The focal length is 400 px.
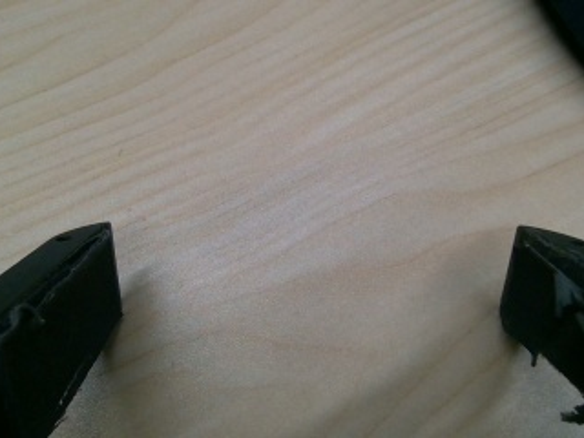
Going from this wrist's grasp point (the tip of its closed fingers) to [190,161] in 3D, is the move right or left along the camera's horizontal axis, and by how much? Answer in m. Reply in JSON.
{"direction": "left", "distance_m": 0.040}

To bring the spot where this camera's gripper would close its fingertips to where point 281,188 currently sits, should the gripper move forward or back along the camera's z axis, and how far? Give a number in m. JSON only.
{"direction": "forward", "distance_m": 0.023}

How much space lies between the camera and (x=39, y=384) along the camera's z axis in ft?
0.212

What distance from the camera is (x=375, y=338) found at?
0.117 meters

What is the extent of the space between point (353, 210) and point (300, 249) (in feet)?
0.074

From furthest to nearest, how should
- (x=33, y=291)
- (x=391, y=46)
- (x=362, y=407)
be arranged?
(x=391, y=46), (x=362, y=407), (x=33, y=291)

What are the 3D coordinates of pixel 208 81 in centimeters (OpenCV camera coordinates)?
(-3.2, -5.4, 15.2)

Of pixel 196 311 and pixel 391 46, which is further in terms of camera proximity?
pixel 391 46

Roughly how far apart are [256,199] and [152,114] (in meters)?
0.053

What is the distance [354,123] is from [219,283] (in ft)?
0.251

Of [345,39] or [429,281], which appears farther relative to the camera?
[345,39]

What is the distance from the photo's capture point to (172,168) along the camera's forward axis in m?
0.136

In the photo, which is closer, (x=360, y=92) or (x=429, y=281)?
(x=429, y=281)

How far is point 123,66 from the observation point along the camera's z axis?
0.504 feet

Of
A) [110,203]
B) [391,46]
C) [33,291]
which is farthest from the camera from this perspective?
[391,46]

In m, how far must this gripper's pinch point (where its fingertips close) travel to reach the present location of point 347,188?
0.031

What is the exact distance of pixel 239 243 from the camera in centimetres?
12.7

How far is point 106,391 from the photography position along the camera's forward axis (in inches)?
4.24

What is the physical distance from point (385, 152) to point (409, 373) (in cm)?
7.4

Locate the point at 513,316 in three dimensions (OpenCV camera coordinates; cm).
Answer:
(5.1, 2.2, 9.3)

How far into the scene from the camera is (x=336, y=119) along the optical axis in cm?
14.8

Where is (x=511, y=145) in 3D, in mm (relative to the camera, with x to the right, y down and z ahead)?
(80, -27, 147)

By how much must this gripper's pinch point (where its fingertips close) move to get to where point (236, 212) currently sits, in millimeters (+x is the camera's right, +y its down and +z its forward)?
(-23, -4, 19)

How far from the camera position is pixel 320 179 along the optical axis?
0.137 m

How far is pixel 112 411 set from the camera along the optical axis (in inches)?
4.17

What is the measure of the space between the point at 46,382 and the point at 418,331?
0.096 metres

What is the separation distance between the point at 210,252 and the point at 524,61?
0.147m
